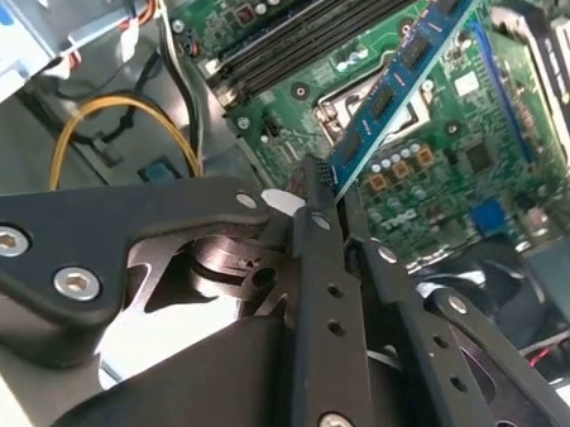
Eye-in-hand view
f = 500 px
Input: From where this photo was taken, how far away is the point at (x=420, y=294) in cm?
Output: 11.7
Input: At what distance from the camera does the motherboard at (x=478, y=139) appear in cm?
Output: 34.3
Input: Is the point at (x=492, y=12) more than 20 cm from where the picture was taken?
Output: yep
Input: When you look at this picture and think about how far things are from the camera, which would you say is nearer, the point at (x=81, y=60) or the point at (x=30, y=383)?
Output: point at (x=30, y=383)
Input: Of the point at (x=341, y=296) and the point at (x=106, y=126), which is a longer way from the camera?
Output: point at (x=106, y=126)
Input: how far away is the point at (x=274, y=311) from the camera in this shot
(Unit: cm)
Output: 10.1
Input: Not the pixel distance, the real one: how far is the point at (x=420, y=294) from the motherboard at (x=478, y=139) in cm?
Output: 25.7
